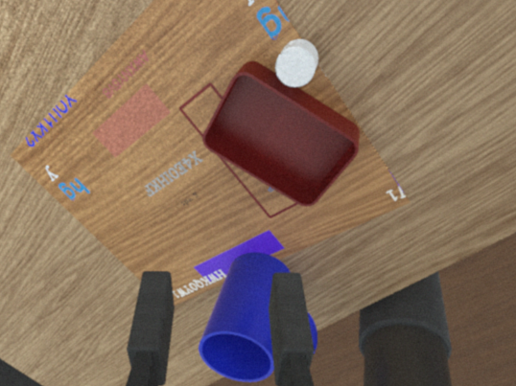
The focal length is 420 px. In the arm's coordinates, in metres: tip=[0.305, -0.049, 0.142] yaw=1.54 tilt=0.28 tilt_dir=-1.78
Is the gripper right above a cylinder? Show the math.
Cylinder: at (296, 63)
Where the gripper would land: (310, 67)
Gap right in the picture ≈ -0.010 m
Gap up in the picture ≈ 0.003 m
Picture right, in the arm's axes = (cos(yaw), sin(yaw)) = (cos(1.54), sin(1.54)) = (0.031, 1.000)
Picture up, in the arm's axes = (-sin(yaw), cos(yaw)) = (-1.000, 0.031)
Move = gap right * picture right + gap up * picture up = -0.010 * (0.031, 1.000) + 0.003 * (-1.000, 0.031) = (-0.003, -0.010) m
Target = tip + move = (0.305, -0.049) + (-0.003, -0.010) = (0.302, -0.059) m
Distance to move = sqrt((-0.003)^2 + (-0.010)^2) = 0.010 m
Lined up (within 0.02 m)? 0.010 < 0.02, so yes
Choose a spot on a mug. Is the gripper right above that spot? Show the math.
Mug: at (244, 320)
Where the gripper would land: (310, 67)
Gap right in the picture ≈ -0.022 m
Gap up in the picture ≈ -0.197 m
Picture right, in the arm's axes = (cos(yaw), sin(yaw)) = (cos(1.54), sin(1.54)) = (0.031, 1.000)
Picture up, in the arm's axes = (-sin(yaw), cos(yaw)) = (-1.000, 0.031)
Move = gap right * picture right + gap up * picture up = -0.022 * (0.031, 1.000) + (-0.197) * (-1.000, 0.031) = (0.196, -0.028) m
Target = tip + move = (0.305, -0.049) + (0.196, -0.028) = (0.501, -0.077) m
Distance to move = sqrt(0.196^2 + (-0.028)^2) = 0.198 m
Lined up (within 0.02 m)? 0.198 >= 0.02, so no
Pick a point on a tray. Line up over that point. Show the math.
Tray: at (281, 135)
Where the gripper would land: (310, 67)
Gap right in the picture ≈ -0.018 m
Gap up in the picture ≈ -0.063 m
Picture right, in the arm's axes = (cos(yaw), sin(yaw)) = (cos(1.54), sin(1.54)) = (0.031, 1.000)
Picture up, in the arm's axes = (-sin(yaw), cos(yaw)) = (-1.000, 0.031)
Move = gap right * picture right + gap up * picture up = -0.018 * (0.031, 1.000) + (-0.063) * (-1.000, 0.031) = (0.062, -0.020) m
Target = tip + move = (0.305, -0.049) + (0.062, -0.020) = (0.367, -0.069) m
Distance to move = sqrt(0.062^2 + (-0.020)^2) = 0.065 m
Already lined up (within 0.02 m)? 0.065 >= 0.02, so no
